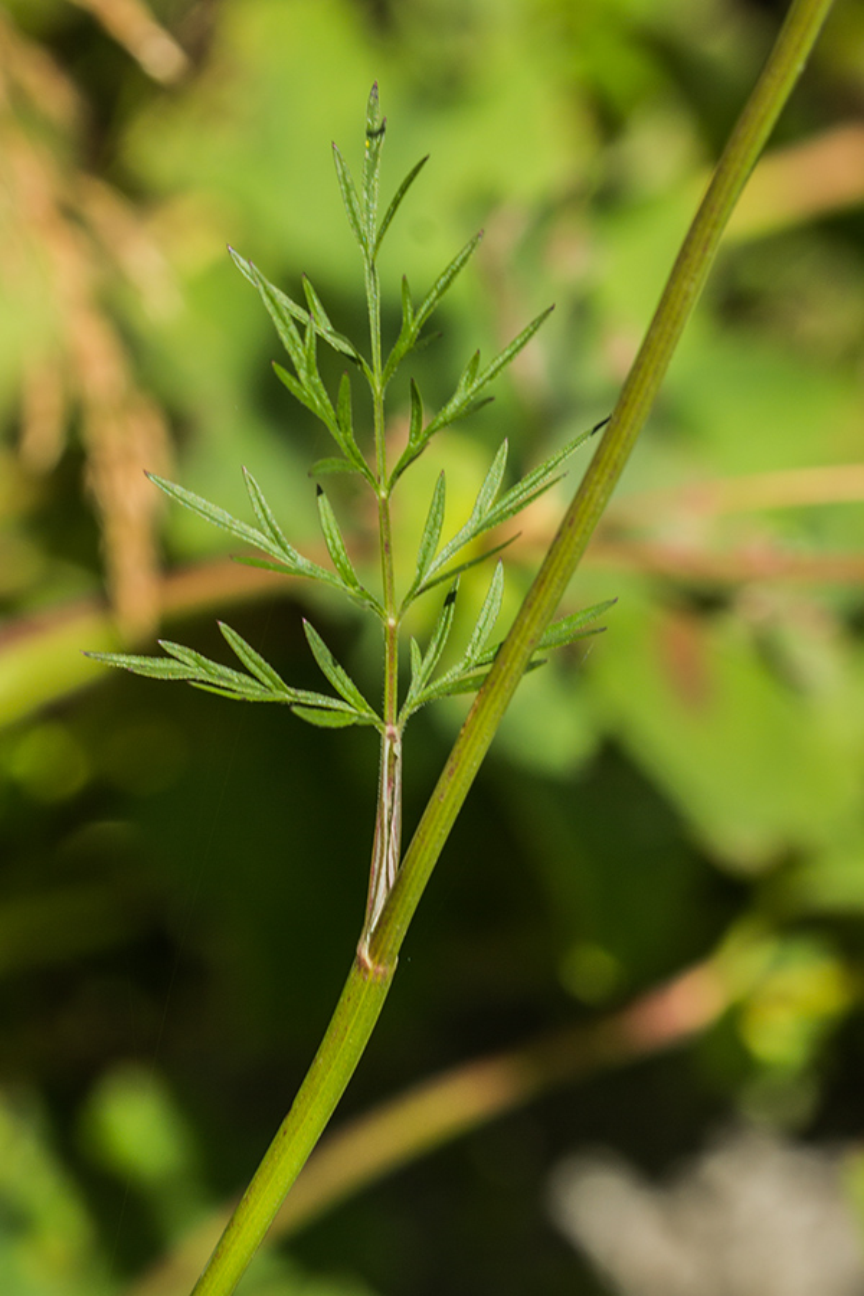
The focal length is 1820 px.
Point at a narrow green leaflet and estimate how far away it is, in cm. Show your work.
Position in the image: (241, 680)
Edge pixels: (85, 654), (376, 717)
Size in pixels = √((376 - 85)² + (717 - 654)²) = 298 px
True size ≈ 2.5 cm
Depth = focal length · true size / size in pixels = 1820 · 2.5 / 298 = 15.3 cm
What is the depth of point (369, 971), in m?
0.143
